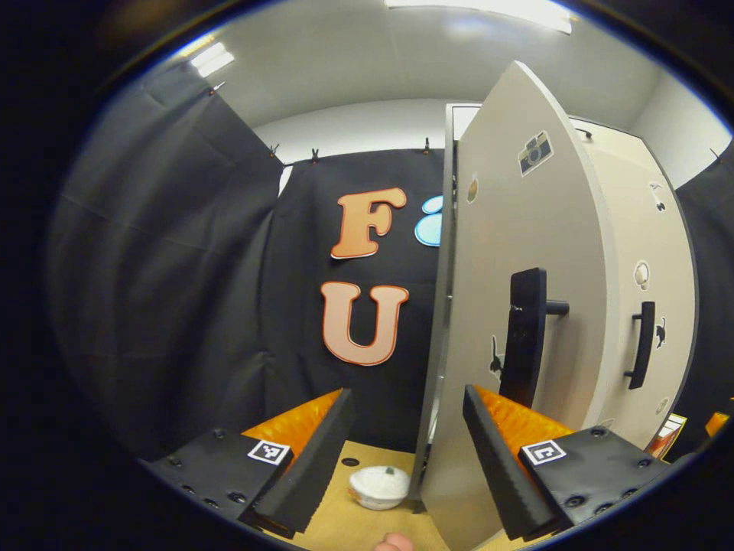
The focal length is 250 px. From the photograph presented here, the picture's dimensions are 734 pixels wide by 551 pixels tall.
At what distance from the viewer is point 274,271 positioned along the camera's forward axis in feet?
3.010

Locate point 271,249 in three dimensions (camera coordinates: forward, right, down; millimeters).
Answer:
(933, -391, -117)

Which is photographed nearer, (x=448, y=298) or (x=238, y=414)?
(x=448, y=298)

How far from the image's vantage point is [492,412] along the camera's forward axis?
3.73 inches

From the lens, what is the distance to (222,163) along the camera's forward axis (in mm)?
676

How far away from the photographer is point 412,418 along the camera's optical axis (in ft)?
2.506

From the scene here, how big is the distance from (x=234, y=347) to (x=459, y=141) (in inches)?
37.59

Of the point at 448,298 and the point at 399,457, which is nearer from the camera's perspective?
the point at 448,298

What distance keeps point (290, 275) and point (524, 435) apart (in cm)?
96.6

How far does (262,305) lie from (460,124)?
90.3 centimetres

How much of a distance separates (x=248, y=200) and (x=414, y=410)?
1104mm

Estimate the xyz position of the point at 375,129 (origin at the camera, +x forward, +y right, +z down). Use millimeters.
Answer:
(1180, 5, -948)

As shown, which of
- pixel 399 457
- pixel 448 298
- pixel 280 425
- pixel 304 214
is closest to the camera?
pixel 280 425

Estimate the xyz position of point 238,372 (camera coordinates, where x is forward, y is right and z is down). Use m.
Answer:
(0.745, -0.486, 0.387)

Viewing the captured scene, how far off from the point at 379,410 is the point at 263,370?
1.575 feet

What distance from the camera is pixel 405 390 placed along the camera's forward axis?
2.593 ft

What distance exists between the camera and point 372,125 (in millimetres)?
1190

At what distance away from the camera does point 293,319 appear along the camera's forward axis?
0.938 m

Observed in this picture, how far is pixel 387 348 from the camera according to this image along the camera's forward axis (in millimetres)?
833

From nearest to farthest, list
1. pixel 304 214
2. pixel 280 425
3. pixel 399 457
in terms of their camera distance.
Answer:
1. pixel 280 425
2. pixel 399 457
3. pixel 304 214

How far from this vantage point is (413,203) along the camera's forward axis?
36.04 inches

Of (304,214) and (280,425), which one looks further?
(304,214)

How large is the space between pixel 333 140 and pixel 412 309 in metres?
1.167
